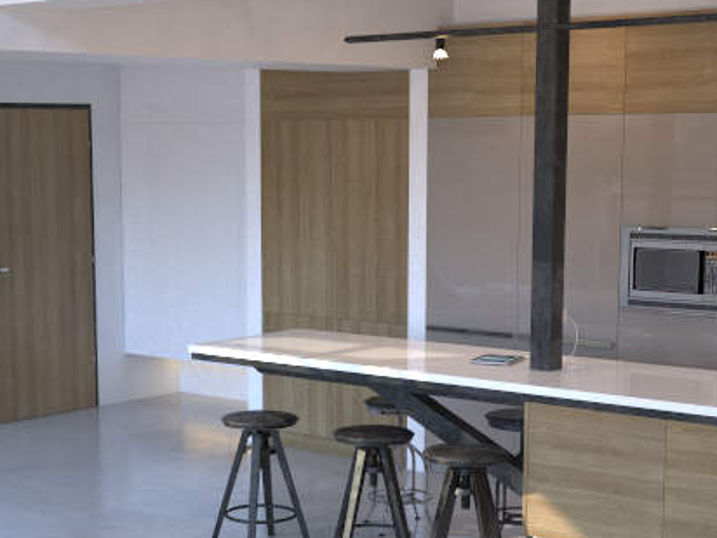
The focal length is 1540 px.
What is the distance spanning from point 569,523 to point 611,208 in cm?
226

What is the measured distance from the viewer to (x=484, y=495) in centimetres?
623

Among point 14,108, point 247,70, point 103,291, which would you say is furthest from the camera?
point 103,291

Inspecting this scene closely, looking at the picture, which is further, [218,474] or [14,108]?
[14,108]

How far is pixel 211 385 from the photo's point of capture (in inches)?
446

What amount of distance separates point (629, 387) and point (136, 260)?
5.48 metres

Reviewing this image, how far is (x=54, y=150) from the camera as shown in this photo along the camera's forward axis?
412 inches

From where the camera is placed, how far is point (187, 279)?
1063cm

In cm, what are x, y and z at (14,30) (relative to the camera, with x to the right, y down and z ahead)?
(-140, -97, 628)

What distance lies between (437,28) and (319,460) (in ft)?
8.43

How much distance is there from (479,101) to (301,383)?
208 centimetres

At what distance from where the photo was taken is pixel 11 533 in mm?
7334

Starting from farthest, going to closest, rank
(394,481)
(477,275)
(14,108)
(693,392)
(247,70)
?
1. (14,108)
2. (247,70)
3. (477,275)
4. (394,481)
5. (693,392)

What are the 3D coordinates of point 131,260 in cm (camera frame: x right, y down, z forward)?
(-162, -6, 1097)

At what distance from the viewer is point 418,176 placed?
8674 mm

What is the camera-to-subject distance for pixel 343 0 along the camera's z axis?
790 cm

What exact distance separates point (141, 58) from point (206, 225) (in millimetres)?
3489

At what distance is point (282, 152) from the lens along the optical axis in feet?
30.5

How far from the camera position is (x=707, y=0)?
772 cm

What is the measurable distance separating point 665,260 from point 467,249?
1.18 m

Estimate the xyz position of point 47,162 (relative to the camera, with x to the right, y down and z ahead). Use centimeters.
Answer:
(-211, -72, 1043)

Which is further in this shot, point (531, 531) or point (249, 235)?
point (249, 235)

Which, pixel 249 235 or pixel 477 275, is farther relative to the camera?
pixel 249 235
